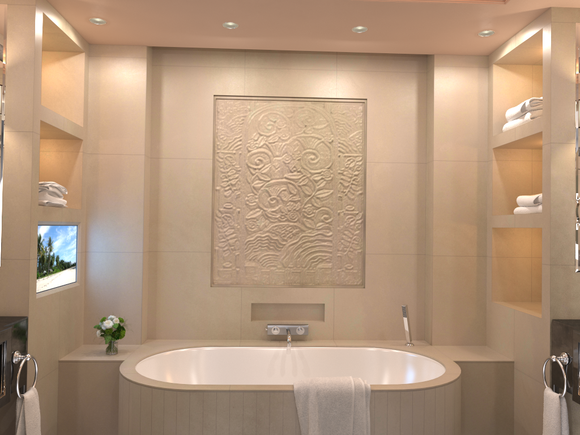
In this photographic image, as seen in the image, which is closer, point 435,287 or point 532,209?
point 532,209

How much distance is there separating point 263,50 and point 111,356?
2.23 m

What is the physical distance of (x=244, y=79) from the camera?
3483mm

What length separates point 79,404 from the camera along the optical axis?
2876 millimetres

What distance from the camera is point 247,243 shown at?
3.49 m

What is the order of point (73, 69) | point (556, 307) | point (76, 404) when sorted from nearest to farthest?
point (556, 307), point (76, 404), point (73, 69)

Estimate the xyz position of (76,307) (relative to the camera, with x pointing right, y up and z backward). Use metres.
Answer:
(-1.33, -0.56, -3.13)

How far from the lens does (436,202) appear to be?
338 cm

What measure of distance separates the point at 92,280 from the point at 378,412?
6.49ft

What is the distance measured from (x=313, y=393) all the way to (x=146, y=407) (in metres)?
0.82

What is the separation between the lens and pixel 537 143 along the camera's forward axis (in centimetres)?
309

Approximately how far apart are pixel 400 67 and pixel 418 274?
4.78ft

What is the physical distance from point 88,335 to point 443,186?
2542 mm

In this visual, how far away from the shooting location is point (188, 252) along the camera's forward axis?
3444 mm

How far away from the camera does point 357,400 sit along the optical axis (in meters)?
2.38

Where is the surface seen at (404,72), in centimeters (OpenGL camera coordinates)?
(81, 102, -354)

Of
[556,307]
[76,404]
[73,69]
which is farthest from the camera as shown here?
[73,69]

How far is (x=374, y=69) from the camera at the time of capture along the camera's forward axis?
3.53 m

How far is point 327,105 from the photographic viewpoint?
3.53 m

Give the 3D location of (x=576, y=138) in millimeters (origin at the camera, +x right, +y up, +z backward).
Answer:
(1507, 416, -2644)

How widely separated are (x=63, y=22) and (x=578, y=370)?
10.6ft

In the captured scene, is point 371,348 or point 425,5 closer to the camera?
point 425,5

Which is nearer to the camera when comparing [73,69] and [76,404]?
[76,404]
